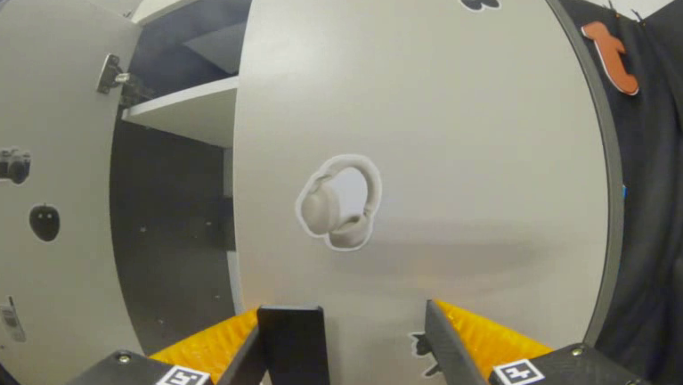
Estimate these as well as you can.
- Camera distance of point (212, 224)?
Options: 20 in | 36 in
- 20 in
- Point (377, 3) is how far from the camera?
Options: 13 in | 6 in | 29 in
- 6 in
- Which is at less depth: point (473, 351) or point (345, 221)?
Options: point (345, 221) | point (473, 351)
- point (473, 351)
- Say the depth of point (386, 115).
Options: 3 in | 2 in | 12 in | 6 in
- 6 in
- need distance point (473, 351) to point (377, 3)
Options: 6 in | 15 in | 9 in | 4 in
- 9 in
